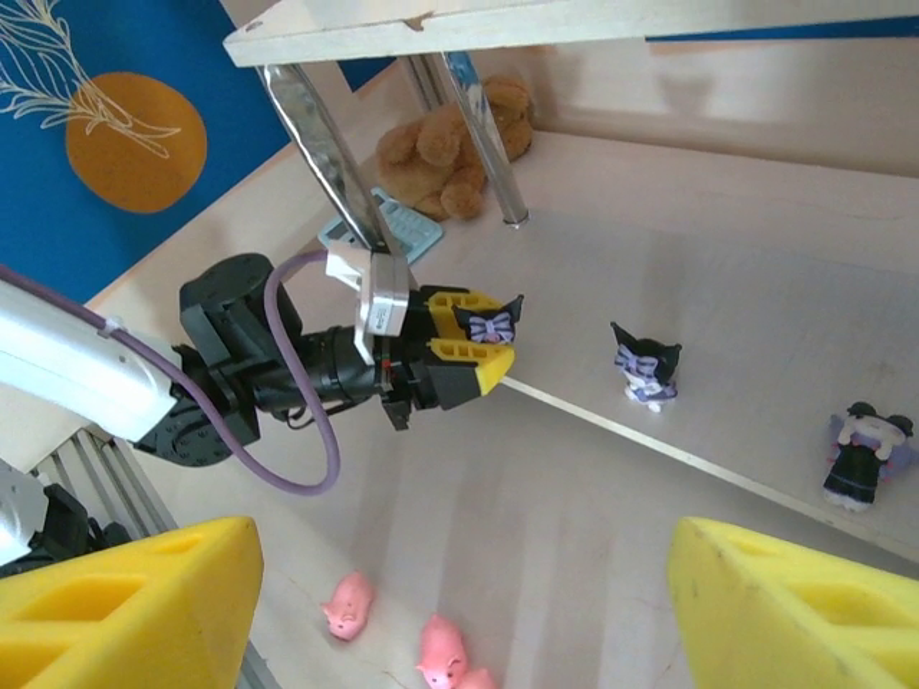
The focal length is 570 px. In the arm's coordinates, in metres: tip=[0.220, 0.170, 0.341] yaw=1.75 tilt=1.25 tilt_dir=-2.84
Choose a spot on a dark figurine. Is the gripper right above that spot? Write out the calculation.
Dark figurine: pixel (486, 326)
Spot straight below the gripper: below the image
Gap right in the image ≈ -0.052 m
Gap up in the image ≈ 0.254 m
Image right, in the arm's axes = (cos(yaw), sin(yaw)) = (cos(1.75), sin(1.75)) = (-0.178, 0.984)
Image up, in the arm's axes = (-sin(yaw), cos(yaw)) = (-0.984, -0.178)
Move = gap right × image right + gap up × image up = -0.052 × (-0.178, 0.984) + 0.254 × (-0.984, -0.178) = (-0.241, -0.096) m
New position = tip + move = (0.220, 0.170) + (-0.241, -0.096) = (-0.021, 0.074) m
Distance to move = √((-0.241)² + (-0.096)²) = 0.259 m
Lined up (within 0.02 m)? 0.259 ≥ 0.02, so no
